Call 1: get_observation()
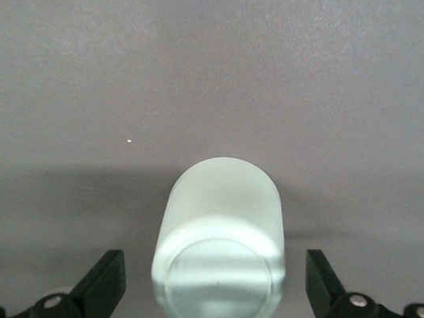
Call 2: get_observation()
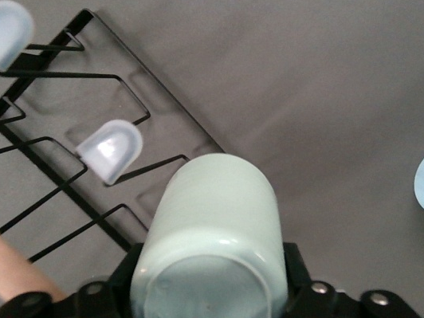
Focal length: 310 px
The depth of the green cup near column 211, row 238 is 11.0 cm.
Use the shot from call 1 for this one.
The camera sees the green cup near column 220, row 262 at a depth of 12.0 cm.
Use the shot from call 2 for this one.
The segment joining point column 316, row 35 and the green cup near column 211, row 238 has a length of 22.3 cm.
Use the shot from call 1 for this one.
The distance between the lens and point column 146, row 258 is 21.7 cm.
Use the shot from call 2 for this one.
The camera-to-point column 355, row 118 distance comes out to 27.6 cm.
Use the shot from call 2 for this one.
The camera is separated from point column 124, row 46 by 26.5 cm.
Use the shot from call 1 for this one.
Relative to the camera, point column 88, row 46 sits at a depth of 19.4 cm.
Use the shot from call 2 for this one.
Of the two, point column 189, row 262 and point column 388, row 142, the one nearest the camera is point column 189, row 262.
